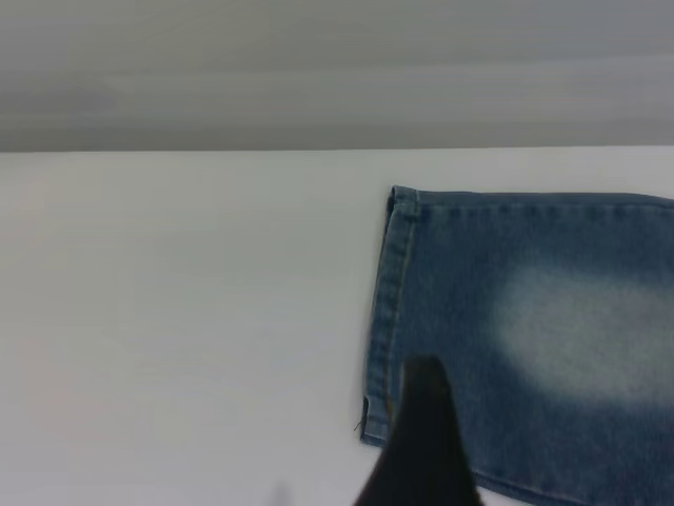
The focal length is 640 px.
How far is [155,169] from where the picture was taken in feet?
1.655

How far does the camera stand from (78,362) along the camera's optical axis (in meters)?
0.429

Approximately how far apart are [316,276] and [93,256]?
0.161 meters

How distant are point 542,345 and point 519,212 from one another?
108 millimetres

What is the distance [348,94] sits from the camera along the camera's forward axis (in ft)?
1.791

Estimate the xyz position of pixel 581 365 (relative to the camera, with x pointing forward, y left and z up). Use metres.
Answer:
(0.434, -0.159, -0.070)

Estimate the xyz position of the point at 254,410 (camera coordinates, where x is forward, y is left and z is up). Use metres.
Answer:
(0.418, 0.058, -0.097)

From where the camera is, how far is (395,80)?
1.756ft

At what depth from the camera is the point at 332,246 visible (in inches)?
18.84

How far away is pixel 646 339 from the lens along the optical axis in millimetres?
445

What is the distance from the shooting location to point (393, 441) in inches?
3.76

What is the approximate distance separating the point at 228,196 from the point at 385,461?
423 mm

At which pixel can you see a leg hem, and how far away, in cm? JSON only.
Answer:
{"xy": [395, 307], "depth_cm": 45.4}

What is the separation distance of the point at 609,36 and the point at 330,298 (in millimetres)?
298

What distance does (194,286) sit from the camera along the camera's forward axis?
45.8 cm
